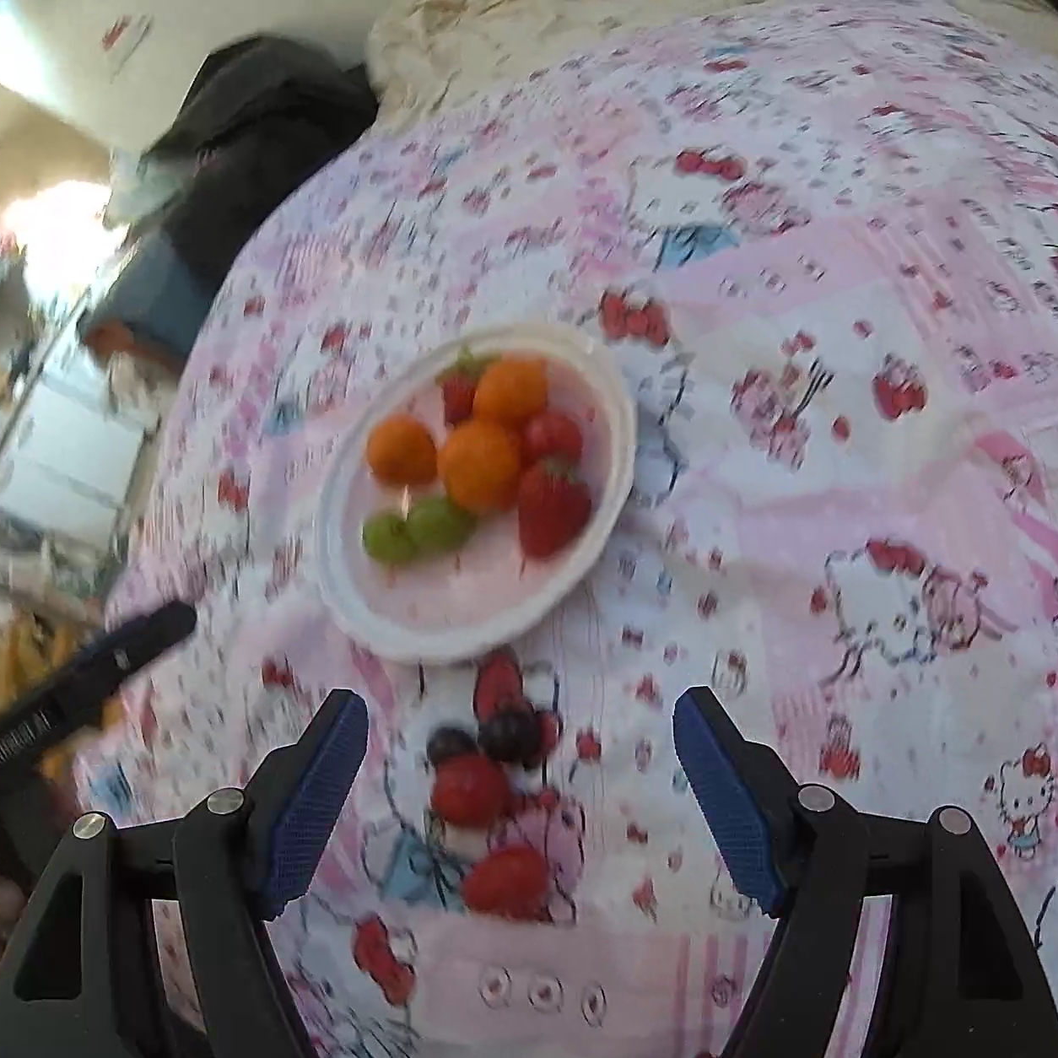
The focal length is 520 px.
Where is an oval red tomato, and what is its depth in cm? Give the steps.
Location: (547, 435)
Edge pixels: (523, 437), (582, 438)
Span in pixels = sqrt((582 - 523)^2 + (438 - 437)^2) = 59 px
Physical span ≈ 2.9 cm
Depth = focal length * physical span / span in pixels = 520 * 2.9 / 59 = 25.6 cm
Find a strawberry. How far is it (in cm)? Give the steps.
Location: (552, 497)
Edge pixels: (554, 460), (554, 553)
Span in pixels = 553 - 460 = 93 px
Physical span ≈ 4.2 cm
Depth = focal length * physical span / span in pixels = 520 * 4.2 / 93 = 23.5 cm
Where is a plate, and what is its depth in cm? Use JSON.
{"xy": [449, 607], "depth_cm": 26.4}
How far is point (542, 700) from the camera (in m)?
0.220
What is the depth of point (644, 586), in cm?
21.6
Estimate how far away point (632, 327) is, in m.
0.251
